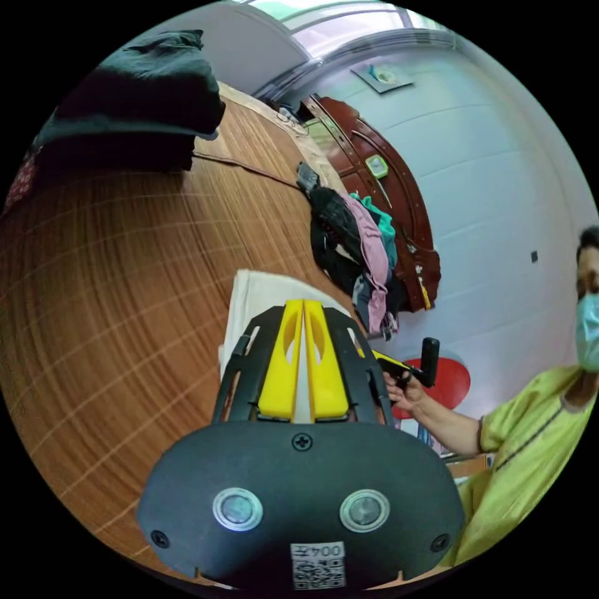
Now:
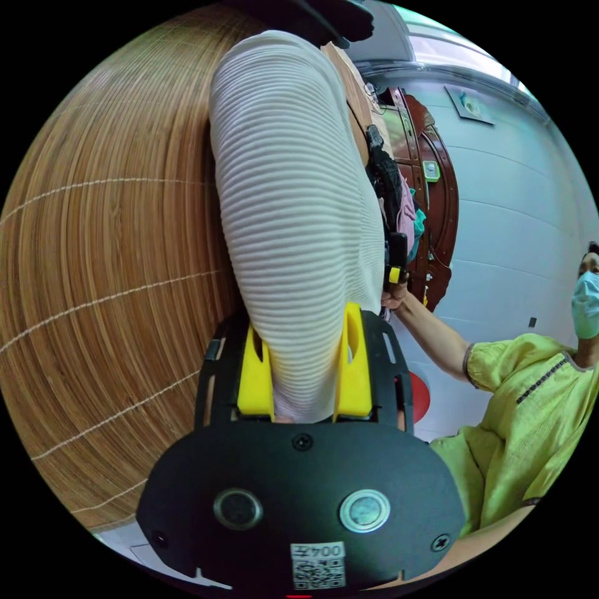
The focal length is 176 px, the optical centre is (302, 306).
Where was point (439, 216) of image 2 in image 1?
[404, 207]
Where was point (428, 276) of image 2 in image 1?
[418, 268]
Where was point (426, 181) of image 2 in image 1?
[377, 179]
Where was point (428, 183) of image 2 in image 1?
[379, 180]
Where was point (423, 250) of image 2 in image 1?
[402, 248]
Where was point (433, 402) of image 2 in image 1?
[472, 374]
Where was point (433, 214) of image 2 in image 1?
[398, 208]
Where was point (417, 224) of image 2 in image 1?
[386, 230]
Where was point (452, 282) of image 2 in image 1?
[442, 263]
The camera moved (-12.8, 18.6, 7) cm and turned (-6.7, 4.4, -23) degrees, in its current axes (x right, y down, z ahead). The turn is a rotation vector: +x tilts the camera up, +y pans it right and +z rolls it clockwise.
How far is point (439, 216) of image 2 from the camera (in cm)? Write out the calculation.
In image 1: (404, 207)
Lens distortion: too large to triangulate
Estimated depth ≈ 113.6 cm
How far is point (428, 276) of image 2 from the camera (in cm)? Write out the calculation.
In image 1: (418, 268)
Lens distortion: too large to triangulate
Estimated depth ≈ 133.1 cm
